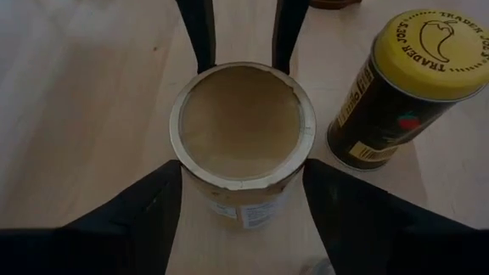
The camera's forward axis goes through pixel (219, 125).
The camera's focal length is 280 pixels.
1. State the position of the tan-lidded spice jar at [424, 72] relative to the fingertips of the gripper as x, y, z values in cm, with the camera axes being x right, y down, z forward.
(7.8, -4.1, 0.7)
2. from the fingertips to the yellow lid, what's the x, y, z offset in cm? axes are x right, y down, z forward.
(8.4, -5.3, 1.0)
